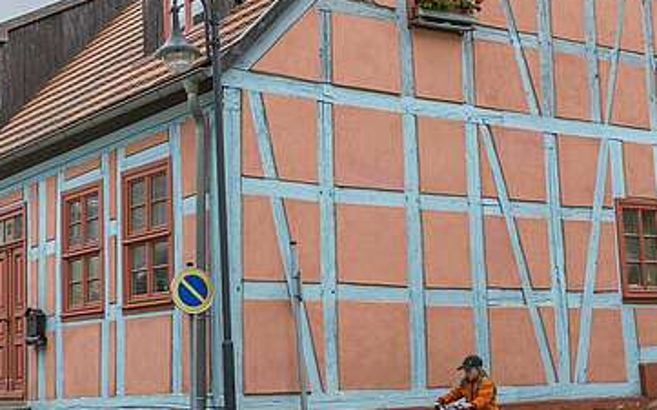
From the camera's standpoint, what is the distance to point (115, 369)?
15665 mm

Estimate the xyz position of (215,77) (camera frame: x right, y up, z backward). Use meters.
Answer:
(-1.16, 1.31, -13.56)

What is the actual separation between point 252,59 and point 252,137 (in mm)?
859

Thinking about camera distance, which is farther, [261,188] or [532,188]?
[532,188]

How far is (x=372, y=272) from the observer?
15.0m

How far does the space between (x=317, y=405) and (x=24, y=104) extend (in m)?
8.35

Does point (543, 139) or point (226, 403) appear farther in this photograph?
point (543, 139)

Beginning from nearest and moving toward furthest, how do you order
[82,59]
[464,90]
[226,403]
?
[226,403] → [464,90] → [82,59]

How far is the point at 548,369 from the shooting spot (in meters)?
16.5

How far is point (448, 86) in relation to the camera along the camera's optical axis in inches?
641

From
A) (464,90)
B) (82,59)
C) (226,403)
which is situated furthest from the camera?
(82,59)

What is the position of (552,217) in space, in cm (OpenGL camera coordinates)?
(278, -15, -1702)

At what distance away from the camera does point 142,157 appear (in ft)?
50.8

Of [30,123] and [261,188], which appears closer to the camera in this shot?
[261,188]

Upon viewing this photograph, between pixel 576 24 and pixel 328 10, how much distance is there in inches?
169

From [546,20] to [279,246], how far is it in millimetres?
5515

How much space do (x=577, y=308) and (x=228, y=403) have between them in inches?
221

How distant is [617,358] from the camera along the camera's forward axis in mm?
17287

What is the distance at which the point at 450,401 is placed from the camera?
13.7 m

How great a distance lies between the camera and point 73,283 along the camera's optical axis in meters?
16.9

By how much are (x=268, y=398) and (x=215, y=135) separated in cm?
278

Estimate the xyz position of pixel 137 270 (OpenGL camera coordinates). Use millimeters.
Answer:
(-2246, -775, -15519)

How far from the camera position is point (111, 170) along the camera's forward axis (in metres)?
16.1
